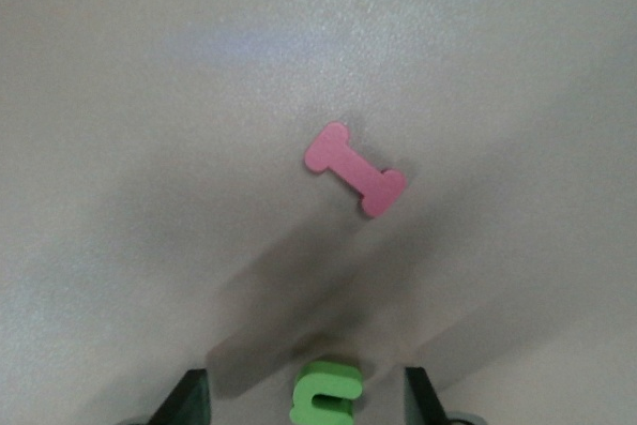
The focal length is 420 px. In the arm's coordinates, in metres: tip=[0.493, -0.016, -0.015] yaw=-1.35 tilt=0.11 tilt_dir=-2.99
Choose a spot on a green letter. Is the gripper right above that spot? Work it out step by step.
Green letter: at (327, 397)
Where the gripper would land: (306, 381)
Error right in the image ≈ 0.008 m
Error up in the image ≈ -0.003 m
Image right, in the arm's axes = (cos(yaw), sin(yaw)) = (cos(-1.35), sin(-1.35)) = (0.219, -0.976)
Image up, in the arm's axes = (-sin(yaw), cos(yaw)) = (0.976, 0.219)
Move = error right × image right + error up × image up = 0.008 × (0.219, -0.976) + (-0.003) × (0.976, 0.219) = (-0.001, -0.008) m
Goal = tip + move = (0.493, -0.016) + (-0.001, -0.008) = (0.492, -0.024) m
Length of the move = √((-0.001)² + (-0.008)²) = 0.008 m
Lined up (within 0.02 m)? 0.008 < 0.02, so yes
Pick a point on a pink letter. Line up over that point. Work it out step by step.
Pink letter: at (353, 169)
Where the gripper would land: (306, 381)
Error right in the image ≈ 0.018 m
Error up in the image ≈ 0.084 m
Image right, in the arm's axes = (cos(yaw), sin(yaw)) = (cos(-1.35), sin(-1.35)) = (0.219, -0.976)
Image up, in the arm's axes = (-sin(yaw), cos(yaw)) = (0.976, 0.219)
Move = error right × image right + error up × image up = 0.018 × (0.219, -0.976) + 0.084 × (0.976, 0.219) = (0.086, 0.001) m
Goal = tip + move = (0.493, -0.016) + (0.086, 0.001) = (0.579, -0.015) m
Length of the move = √(0.086² + 0.001²) = 0.086 m
Lined up before the move (within 0.02 m)? 0.086 ≥ 0.02, so no
